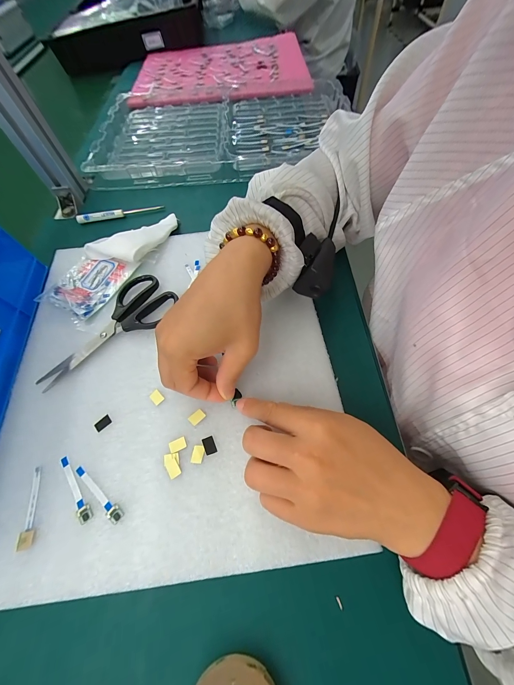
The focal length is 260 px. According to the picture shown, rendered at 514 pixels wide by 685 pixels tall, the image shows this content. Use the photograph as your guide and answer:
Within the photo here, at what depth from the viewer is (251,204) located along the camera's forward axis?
21.3cm

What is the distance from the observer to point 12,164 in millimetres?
630

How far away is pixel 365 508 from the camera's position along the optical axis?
167mm

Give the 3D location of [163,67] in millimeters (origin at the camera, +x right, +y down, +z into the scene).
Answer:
(-226, -664, 632)

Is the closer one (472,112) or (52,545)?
(472,112)

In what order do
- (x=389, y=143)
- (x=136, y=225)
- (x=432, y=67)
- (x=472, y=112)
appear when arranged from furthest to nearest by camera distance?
(x=136, y=225)
(x=389, y=143)
(x=432, y=67)
(x=472, y=112)

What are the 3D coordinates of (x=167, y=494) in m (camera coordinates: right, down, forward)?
(-0.075, 0.127, 0.220)

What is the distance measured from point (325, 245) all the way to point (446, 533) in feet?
0.818

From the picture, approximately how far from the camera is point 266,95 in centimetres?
54.8

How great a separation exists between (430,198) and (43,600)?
41.7cm

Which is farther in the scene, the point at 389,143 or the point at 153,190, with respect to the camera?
the point at 153,190

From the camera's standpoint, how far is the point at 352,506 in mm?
167

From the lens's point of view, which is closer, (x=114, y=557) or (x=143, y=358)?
(x=114, y=557)

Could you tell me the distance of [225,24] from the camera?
761 millimetres

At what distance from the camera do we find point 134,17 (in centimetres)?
62.6

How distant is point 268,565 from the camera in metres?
0.193

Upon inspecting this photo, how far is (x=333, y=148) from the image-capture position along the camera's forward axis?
29.4cm

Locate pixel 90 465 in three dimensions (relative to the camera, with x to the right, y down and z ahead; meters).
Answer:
(-0.148, 0.110, 0.233)

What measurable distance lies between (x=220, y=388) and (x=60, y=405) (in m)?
0.165

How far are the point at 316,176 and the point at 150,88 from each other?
1.904 ft

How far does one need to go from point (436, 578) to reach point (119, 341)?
32.7 cm

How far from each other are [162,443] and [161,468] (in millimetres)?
20

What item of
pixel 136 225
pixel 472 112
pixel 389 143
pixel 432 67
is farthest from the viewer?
pixel 136 225
